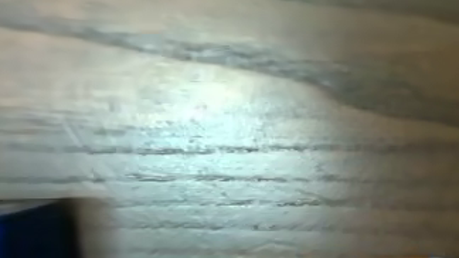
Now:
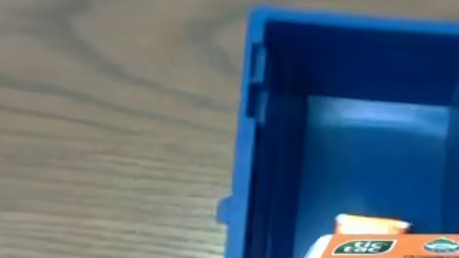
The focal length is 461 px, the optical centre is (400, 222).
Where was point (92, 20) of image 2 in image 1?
out of view
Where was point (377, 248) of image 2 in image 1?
moved
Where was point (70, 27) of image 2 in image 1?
out of view
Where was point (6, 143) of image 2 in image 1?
out of view
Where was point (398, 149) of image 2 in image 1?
out of view
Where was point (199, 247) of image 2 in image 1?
out of view
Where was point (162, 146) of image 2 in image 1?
out of view
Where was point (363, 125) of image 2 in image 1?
out of view
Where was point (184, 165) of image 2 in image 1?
out of view
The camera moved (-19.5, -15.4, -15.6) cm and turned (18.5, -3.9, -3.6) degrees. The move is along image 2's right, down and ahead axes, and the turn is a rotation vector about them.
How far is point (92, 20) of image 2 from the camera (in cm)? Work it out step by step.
Match in image 1: out of view, so can't triangulate
Estimated depth ≈ 27.3 cm
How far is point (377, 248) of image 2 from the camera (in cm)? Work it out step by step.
Match in image 1: it moved, so can't triangulate
Estimated depth ≈ 7.9 cm
